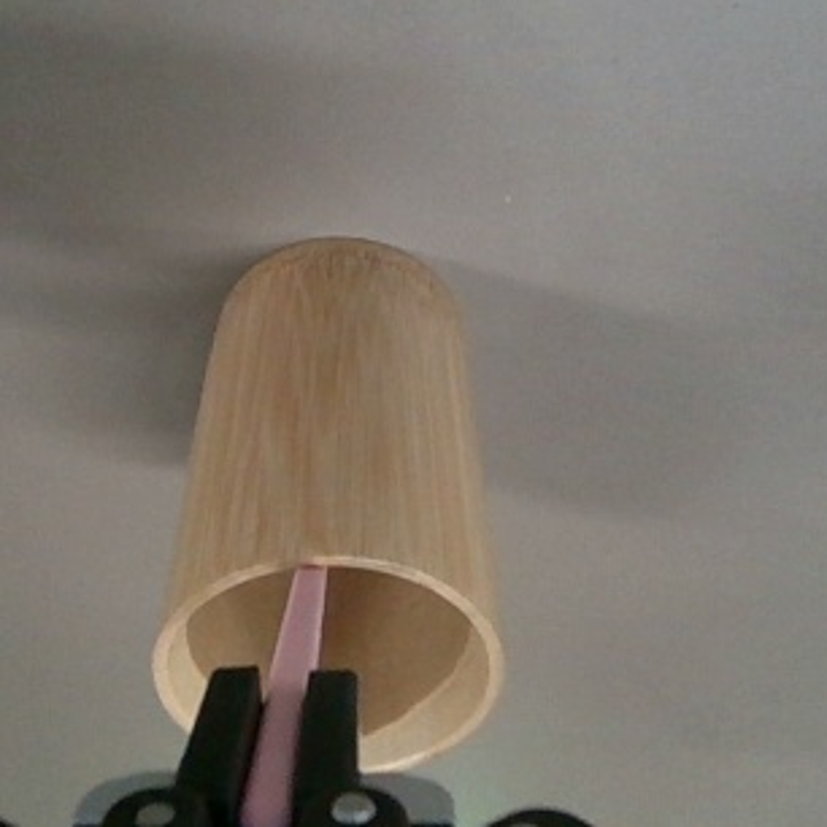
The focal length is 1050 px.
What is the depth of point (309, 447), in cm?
23.6
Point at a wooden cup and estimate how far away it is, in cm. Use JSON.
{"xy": [331, 468], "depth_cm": 23.0}
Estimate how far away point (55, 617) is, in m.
0.429
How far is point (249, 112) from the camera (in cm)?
28.7
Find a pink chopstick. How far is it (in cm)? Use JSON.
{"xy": [285, 685], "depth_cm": 15.6}
